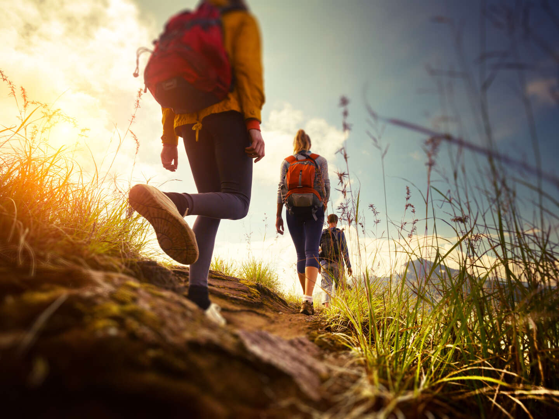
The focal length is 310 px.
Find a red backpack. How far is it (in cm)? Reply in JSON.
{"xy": [303, 185], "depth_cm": 267.2}
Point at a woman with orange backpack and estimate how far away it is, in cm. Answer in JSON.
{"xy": [304, 210], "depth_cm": 265.6}
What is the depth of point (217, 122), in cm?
148.8
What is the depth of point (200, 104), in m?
1.461
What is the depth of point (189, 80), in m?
1.346
